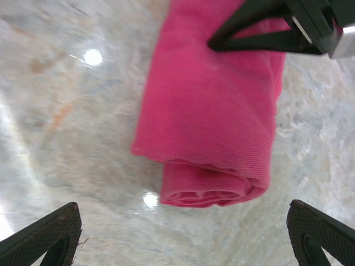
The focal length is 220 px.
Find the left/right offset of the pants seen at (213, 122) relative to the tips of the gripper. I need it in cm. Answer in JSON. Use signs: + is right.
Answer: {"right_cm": 2.0}
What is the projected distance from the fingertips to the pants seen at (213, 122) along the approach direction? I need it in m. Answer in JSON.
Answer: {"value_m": 0.064}
